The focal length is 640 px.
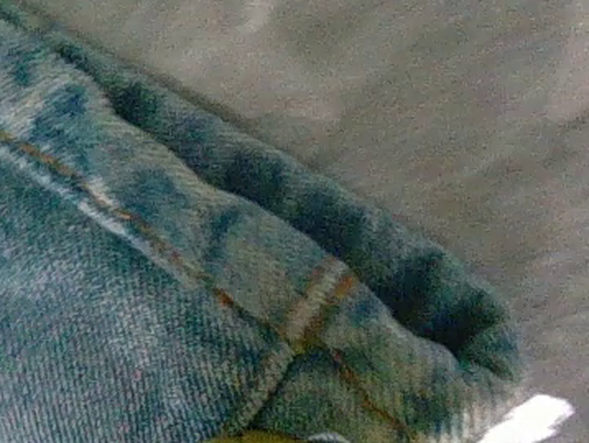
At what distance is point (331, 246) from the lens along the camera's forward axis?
0.258 ft

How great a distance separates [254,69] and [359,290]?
28mm

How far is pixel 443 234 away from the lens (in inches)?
3.05

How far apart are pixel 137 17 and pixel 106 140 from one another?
1.5 cm

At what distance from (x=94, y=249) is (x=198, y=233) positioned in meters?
0.015

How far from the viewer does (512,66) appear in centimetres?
7.0

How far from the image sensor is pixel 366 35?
7.1cm

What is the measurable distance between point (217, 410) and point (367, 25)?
0.051m

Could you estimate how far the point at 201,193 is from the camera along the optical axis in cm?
7.7

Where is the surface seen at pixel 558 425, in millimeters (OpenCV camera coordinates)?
(33, 26, 84)

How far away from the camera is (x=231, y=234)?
0.255 feet

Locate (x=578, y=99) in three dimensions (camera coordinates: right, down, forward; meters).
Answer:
(0.030, -0.013, 0.070)

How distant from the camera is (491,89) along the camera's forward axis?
71 millimetres

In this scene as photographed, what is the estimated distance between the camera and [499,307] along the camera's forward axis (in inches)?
3.03

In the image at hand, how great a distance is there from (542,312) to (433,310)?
1.3cm

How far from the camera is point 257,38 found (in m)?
0.073

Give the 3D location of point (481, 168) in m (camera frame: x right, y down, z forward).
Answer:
(0.021, -0.006, 0.074)

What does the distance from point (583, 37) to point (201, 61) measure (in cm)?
4.1
